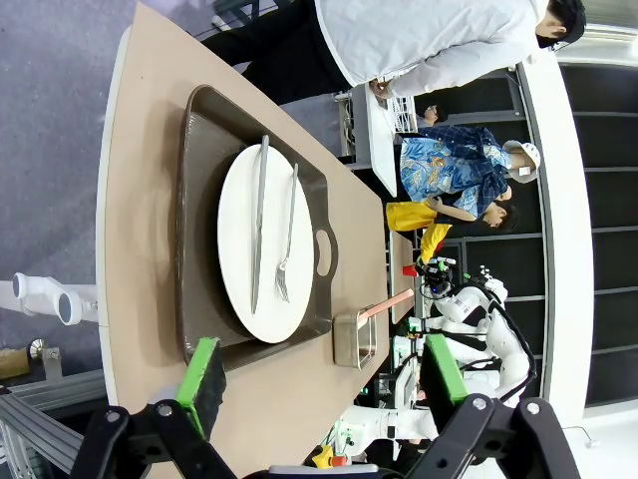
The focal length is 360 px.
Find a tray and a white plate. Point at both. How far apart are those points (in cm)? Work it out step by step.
Tray: at (217, 130), depth ~ 39.6 cm
White plate: at (275, 319), depth ~ 46.4 cm
Difference in the image plane ~ 23.8 cm
Depth difference = 46.4 - 39.6 = 6.8 cm
Straight-line distance = sqrt(difference in the image plane**2 + depth difference**2) = sqrt(23.8**2 + 6.8**2) = 24.8 cm
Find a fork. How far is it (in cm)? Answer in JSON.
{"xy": [280, 274], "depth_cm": 49.3}
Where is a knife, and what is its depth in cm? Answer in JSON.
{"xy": [264, 140], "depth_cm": 44.0}
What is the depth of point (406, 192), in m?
2.112
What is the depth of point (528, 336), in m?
4.032
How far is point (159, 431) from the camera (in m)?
0.087
